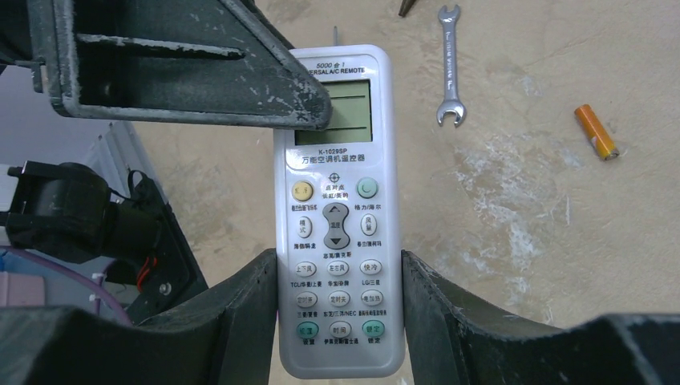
1. Camera distance of the spot at x=261, y=95? Answer in inches.
5
2. Distance of the spot at x=342, y=238 from the lens? Answer in inches.
5
3. How far off is the spot at x=187, y=74 from whoever took this picture? Answer in inches.
5
4. distance from camera to the spot at x=398, y=249? Answer in inches.
5
5. Does the spot at x=652, y=89 lie farther from the camera than the spot at x=340, y=299? Reply YES or NO.
YES
6. Where along the depth axis is the spot at x=248, y=45, counting from the camera? Answer in inches.
5
7. Checking: how far is the spot at x=340, y=299 from the spot at x=248, y=45? Answer in inches.
4
